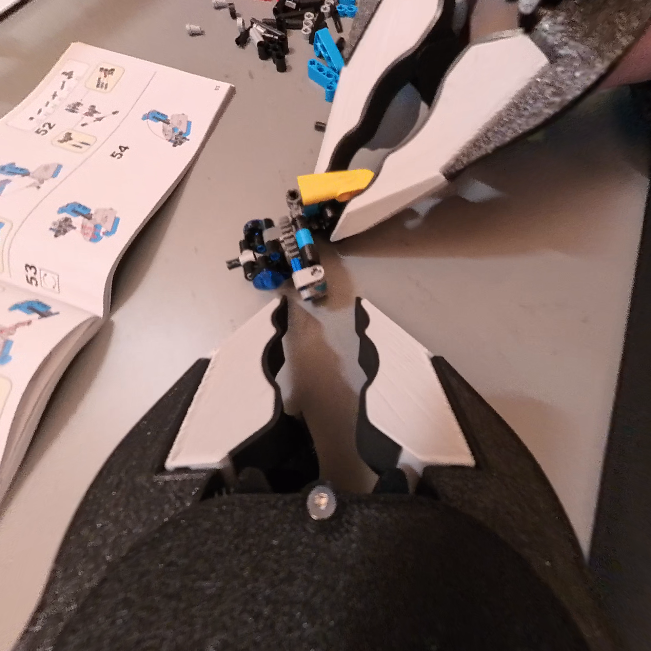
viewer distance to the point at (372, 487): 13.6 cm
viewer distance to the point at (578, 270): 16.7 cm
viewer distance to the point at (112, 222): 15.5 cm
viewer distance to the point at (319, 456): 13.9 cm
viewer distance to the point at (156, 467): 6.1 cm
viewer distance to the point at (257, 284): 14.3 cm
